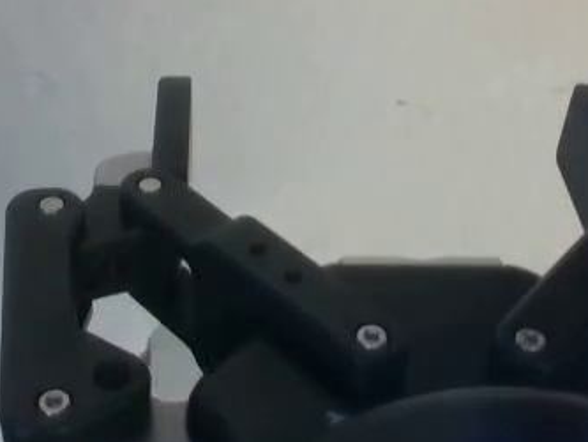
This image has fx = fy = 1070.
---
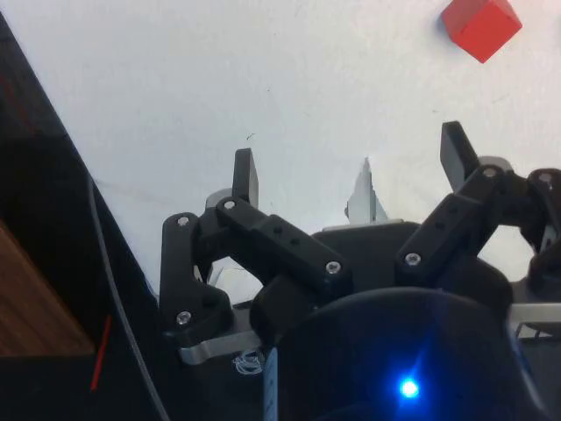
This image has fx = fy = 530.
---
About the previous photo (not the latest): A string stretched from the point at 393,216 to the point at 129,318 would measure 141 mm.
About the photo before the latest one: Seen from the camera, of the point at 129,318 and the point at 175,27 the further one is the point at 129,318.
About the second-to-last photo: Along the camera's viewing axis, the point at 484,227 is 525 mm out.
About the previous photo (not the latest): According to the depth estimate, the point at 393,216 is 512 mm from the camera.
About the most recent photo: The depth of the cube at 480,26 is 509 mm.
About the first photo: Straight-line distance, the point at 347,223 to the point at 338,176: 31 mm.
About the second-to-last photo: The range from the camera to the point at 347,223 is 512 mm.
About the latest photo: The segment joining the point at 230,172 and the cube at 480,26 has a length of 356 mm.
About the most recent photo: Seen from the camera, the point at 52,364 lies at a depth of 1459 mm.
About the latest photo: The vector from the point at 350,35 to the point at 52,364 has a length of 1273 mm.
